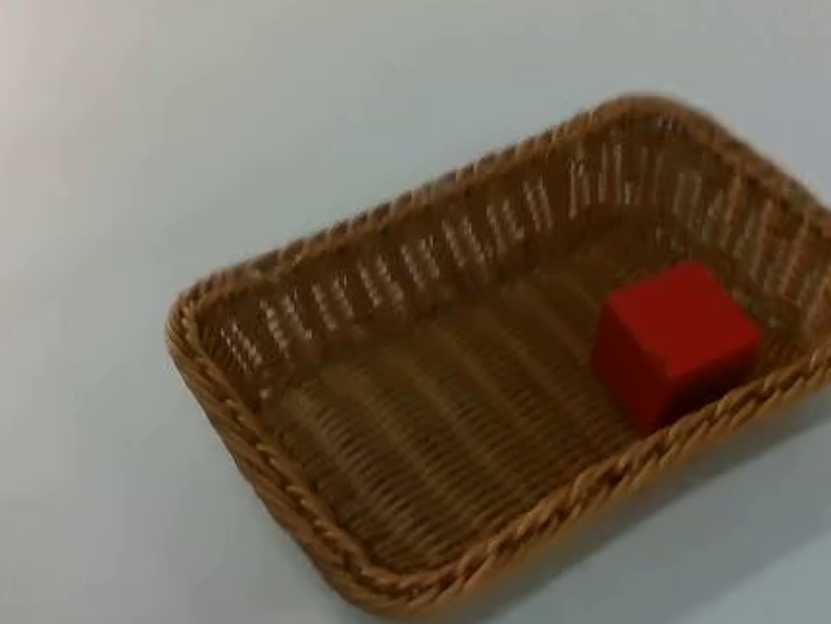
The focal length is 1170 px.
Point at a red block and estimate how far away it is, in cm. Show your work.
Pixel: (678, 341)
Endpoints: (601, 380), (737, 304)
Span in pixels = sqrt((737 - 601)^2 + (380 - 304)^2) = 156 px
Real span ≈ 6.8 cm
Distance from the camera = focal length * real span / span in pixels = 1170 * 6.8 / 156 = 51.0 cm
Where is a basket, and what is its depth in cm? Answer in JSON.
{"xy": [387, 370], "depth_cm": 55.0}
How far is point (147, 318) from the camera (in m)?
0.592
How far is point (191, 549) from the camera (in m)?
0.504
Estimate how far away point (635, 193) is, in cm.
60.8
